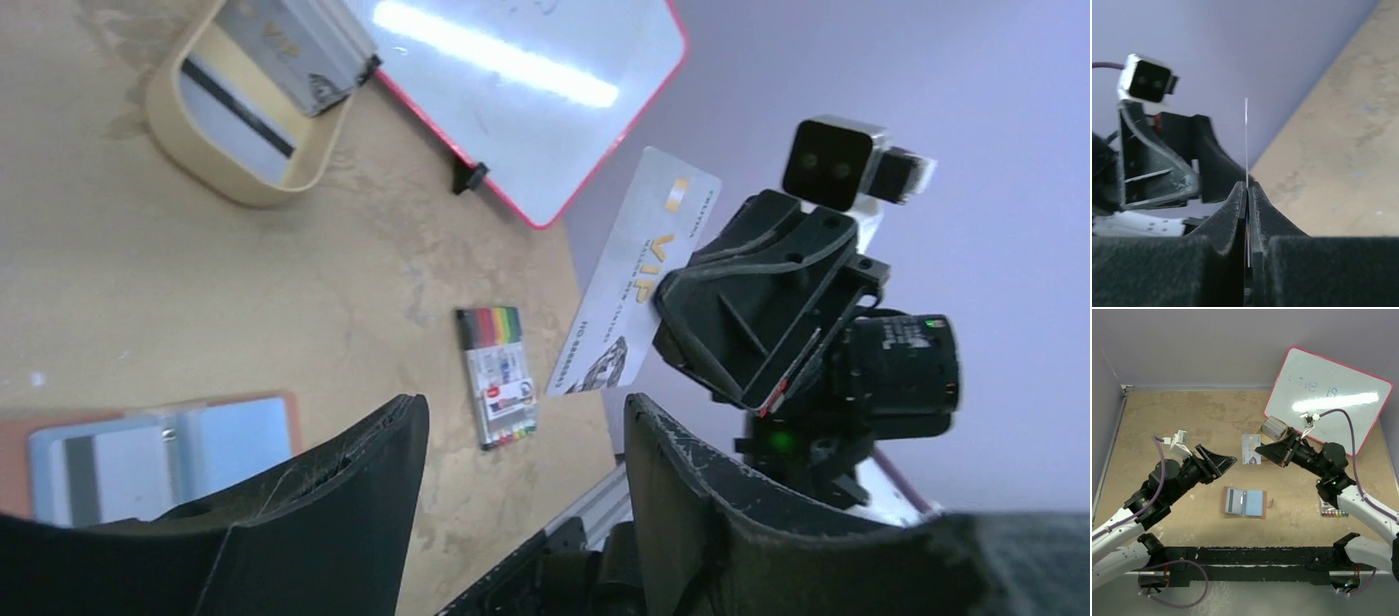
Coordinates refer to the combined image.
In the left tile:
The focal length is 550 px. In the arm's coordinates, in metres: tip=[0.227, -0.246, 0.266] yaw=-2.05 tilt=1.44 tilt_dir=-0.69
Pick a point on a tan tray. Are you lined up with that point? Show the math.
Tan tray: pixel (180, 122)
Spot straight below the gripper: (103, 488)
Error right in the picture ≈ -0.037 m, ignoring height (the point only appears right of the landing spot because of the viewpoint)
Error up in the picture ≈ 0.194 m
Picture right, in the arm's axes = (cos(yaw), sin(yaw)) = (cos(-2.05), sin(-2.05)) = (-0.461, -0.887)
Picture up, in the arm's axes = (-sin(yaw), cos(yaw)) = (0.887, -0.461)
Move = error right · picture right + error up · picture up = -0.037 · (-0.461, -0.887) + 0.194 · (0.887, -0.461) = (0.189, -0.057) m
Target = tip + move = (0.227, -0.246) + (0.189, -0.057) = (0.416, -0.303) m
Distance to move = √(0.189² + (-0.057)²) = 0.197 m
Lined up (within 0.02 m)? 0.197 ≥ 0.02, so no
